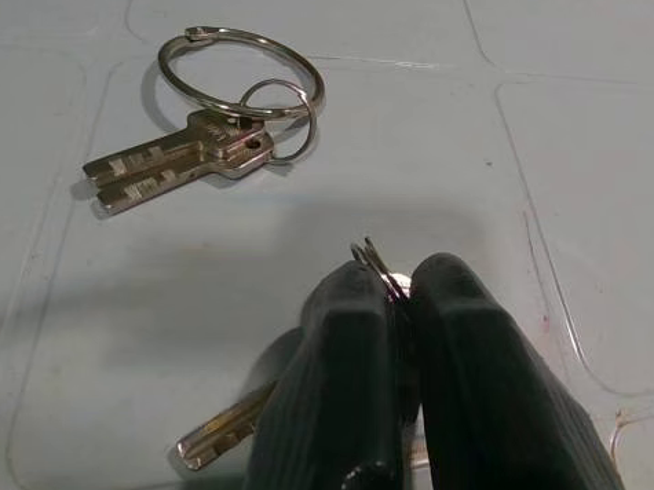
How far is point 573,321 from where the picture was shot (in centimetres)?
12.7

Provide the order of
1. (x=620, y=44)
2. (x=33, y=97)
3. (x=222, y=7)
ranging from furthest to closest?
(x=620, y=44) → (x=222, y=7) → (x=33, y=97)

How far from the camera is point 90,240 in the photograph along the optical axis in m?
0.110

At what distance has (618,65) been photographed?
0.206 metres

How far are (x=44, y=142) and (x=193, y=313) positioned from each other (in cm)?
5.0

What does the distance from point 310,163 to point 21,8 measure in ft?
0.267

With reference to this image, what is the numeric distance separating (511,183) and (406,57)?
0.053 m

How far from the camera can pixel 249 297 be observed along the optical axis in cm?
11.0

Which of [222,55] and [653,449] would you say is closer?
[653,449]

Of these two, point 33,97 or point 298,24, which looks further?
point 298,24

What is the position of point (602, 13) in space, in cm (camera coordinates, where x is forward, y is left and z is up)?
(23.0, -11.3, 9.6)

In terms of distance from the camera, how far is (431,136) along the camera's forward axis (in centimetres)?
15.2

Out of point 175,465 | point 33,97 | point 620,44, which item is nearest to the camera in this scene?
point 175,465

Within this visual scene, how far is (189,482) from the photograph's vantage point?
90 mm

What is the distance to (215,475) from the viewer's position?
0.300 feet

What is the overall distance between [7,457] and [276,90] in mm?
100

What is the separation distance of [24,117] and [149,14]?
4.8 cm

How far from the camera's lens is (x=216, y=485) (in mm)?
91

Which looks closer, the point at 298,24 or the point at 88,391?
the point at 88,391

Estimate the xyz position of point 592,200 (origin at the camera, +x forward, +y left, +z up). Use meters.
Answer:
(0.154, -0.074, 0.012)

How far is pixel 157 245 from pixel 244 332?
0.025 metres

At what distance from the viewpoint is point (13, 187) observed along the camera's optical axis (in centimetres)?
11.3

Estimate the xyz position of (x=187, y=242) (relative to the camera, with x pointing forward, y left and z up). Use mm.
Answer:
(114, 28, 0)
